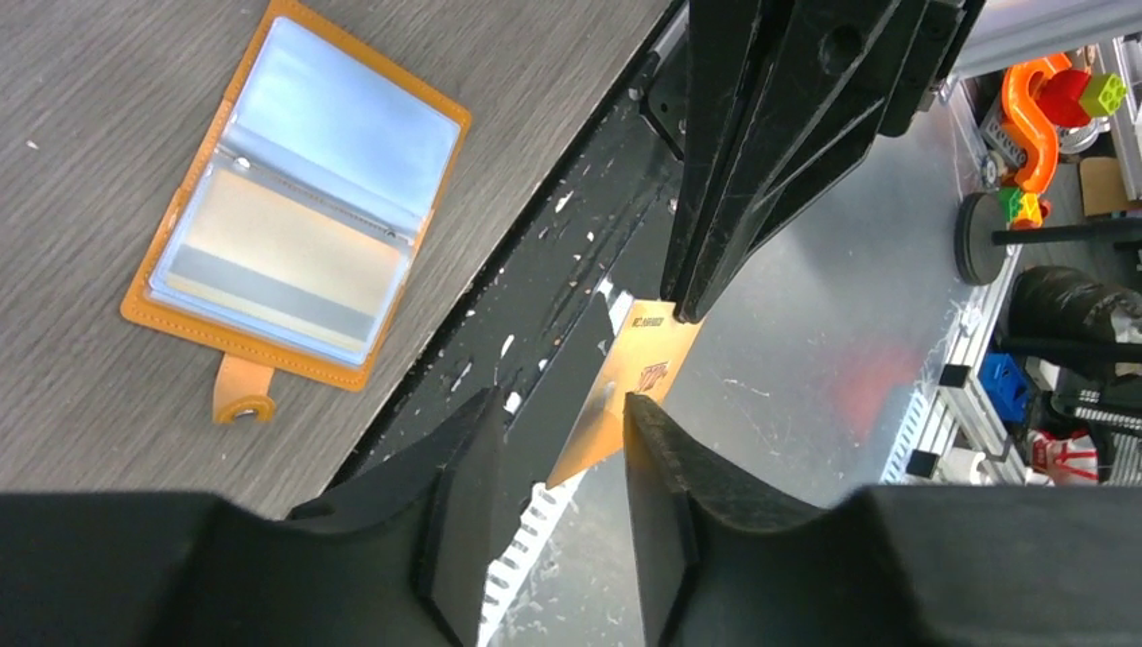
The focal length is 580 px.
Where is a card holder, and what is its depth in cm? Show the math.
Pixel: (271, 275)
Opposite edges: (215, 400), (382, 57)
Apparent size = sqrt((382 - 215)^2 + (400 - 57)^2) = 381 px
True size: about 17.9 cm
Depth = focal length * true size / apparent size = 580 * 17.9 / 381 = 27.2 cm
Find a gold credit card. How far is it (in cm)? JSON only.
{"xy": [652, 344], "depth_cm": 16.2}
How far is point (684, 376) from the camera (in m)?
0.421
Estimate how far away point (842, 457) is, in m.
0.548
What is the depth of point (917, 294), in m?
0.618
